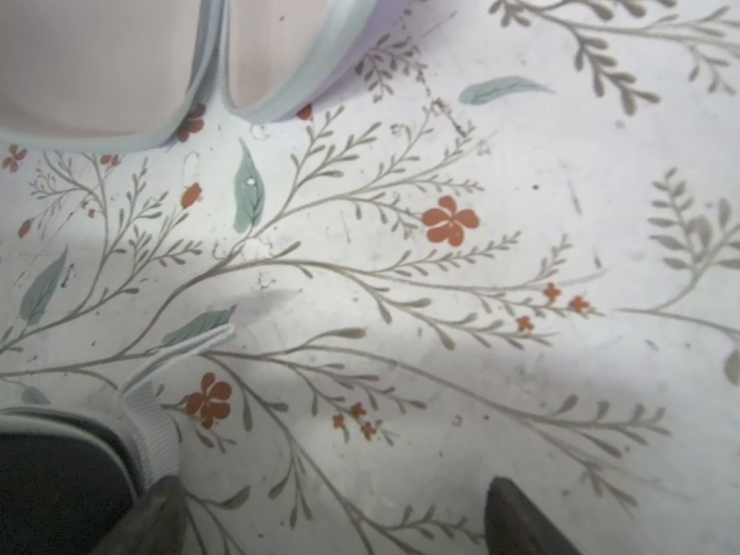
Depth reading at the open lilac sleeve at (131, 16)? Give it in cm. Round it. Leave out the unit.
15

Give me the range from the camera to the surface at (276, 281). Give it in cm. Round it. Leave out the unit.
13

Could you check which is nearer to the camera, the surface at (146, 299) or the surface at (722, 132)?
surface at (722, 132)

How far is the surface at (232, 448) from where the picture was taken? Give it in cm. Round it. Leave out the unit.
12

How far is the open lilac sleeve at (131, 16) away from the surface at (593, 352)? Give it in cm. Round it. Leave out the unit.
19

For the log: distance between the surface at (655, 437) and the surface at (232, 448)? Give it in cm. Round it. Leave out the unit.
11

